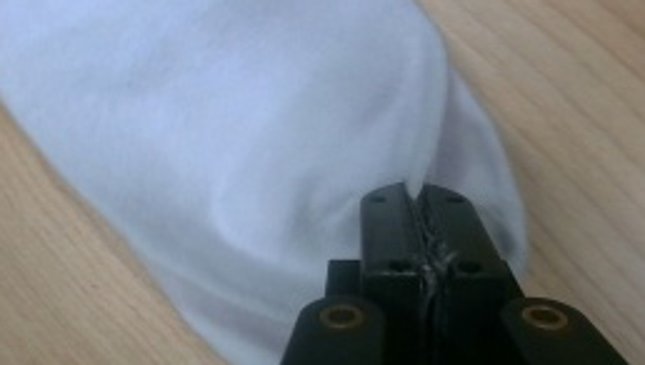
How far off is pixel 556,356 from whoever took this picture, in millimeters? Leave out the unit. 62
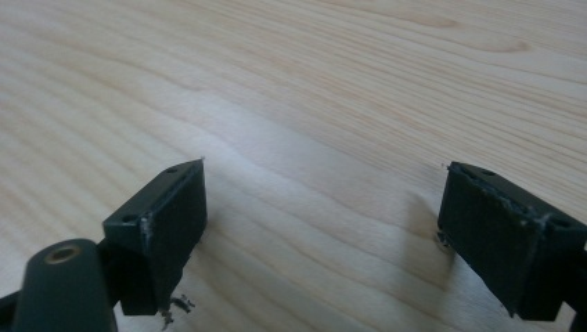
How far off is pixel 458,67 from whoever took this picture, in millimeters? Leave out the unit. 137
